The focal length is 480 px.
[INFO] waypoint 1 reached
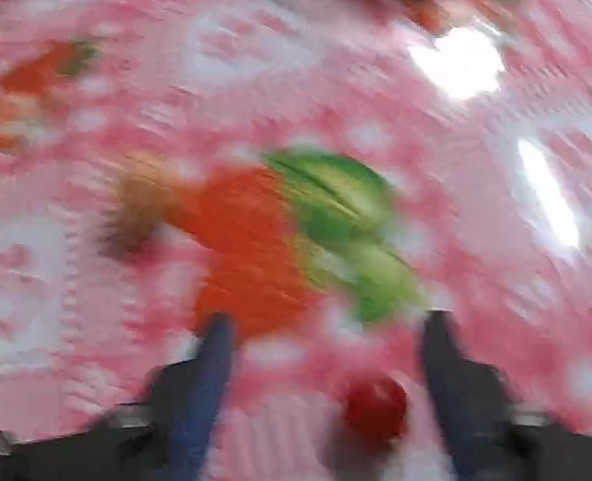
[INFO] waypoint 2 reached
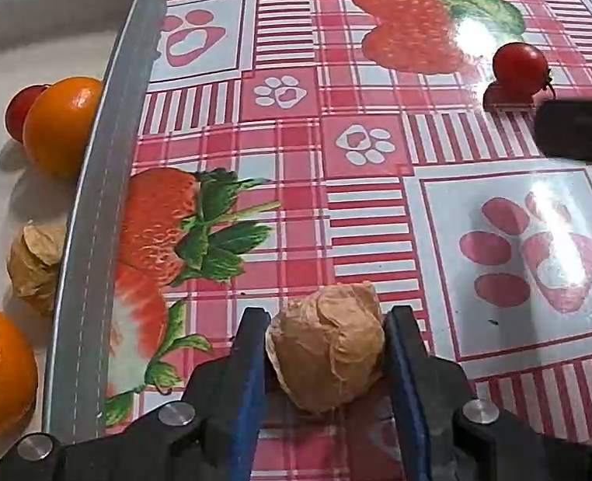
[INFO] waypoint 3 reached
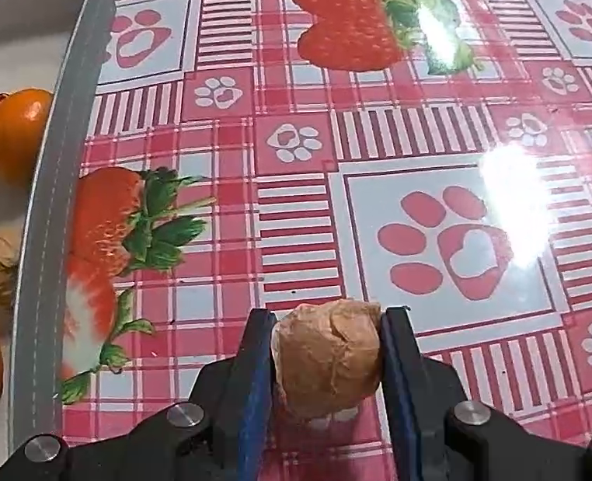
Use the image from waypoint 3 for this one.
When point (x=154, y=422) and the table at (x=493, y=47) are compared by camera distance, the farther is the table at (x=493, y=47).
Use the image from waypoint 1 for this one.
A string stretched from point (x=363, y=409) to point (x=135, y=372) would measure 0.08 m.
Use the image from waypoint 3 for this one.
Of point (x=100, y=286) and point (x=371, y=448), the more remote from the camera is point (x=100, y=286).
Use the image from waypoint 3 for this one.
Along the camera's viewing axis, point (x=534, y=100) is 0.19 m out.
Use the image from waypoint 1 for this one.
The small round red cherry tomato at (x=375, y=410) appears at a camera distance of 0.13 m.
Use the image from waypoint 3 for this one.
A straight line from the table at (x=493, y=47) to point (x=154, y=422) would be 0.21 m long.
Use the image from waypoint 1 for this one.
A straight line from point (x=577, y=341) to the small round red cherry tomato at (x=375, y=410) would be 0.08 m long.
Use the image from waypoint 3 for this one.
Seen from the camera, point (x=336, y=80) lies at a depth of 0.19 m.
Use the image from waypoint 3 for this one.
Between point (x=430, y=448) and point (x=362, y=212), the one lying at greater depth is point (x=362, y=212).
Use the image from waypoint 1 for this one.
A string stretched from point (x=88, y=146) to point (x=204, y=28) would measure 0.09 m.
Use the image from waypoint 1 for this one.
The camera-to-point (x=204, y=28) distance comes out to 0.24 m.
